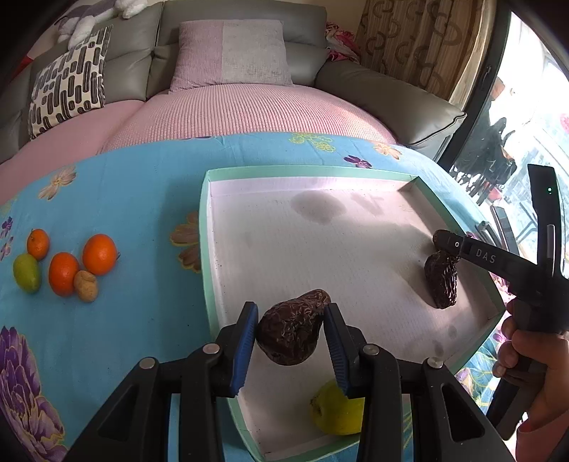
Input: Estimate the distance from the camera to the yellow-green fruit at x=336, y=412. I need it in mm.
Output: 88 millimetres
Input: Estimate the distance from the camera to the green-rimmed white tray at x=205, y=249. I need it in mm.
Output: 139 millimetres
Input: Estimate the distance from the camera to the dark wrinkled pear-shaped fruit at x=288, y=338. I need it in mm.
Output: 106 millimetres
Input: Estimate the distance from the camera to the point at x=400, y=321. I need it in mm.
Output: 162 millimetres
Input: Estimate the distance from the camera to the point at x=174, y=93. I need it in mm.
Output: 462 millimetres
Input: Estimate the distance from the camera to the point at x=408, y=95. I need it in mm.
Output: 474 millimetres
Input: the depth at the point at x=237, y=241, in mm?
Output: 182 millimetres
